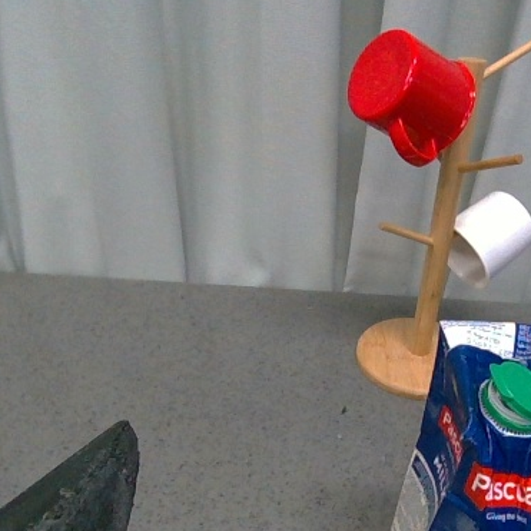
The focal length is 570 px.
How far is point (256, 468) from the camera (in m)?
0.46
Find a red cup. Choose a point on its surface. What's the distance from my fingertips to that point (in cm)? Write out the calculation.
Where the fingertips would meet: at (376, 443), depth ~ 10.2 cm
Red cup: at (412, 93), depth ~ 38.7 cm
Forward = object depth - fingertip depth = 38.7 - 10.2 = 28.5 cm
Right of the fingertips ~ 5.4 cm
Down from the fingertips ~ -18.6 cm
Distance = sqrt(forward**2 + right**2 + down**2) = sqrt(28.5**2 + 5.4**2 + (-18.6)**2) = 34.5 cm
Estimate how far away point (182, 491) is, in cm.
43.4
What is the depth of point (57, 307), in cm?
64.4
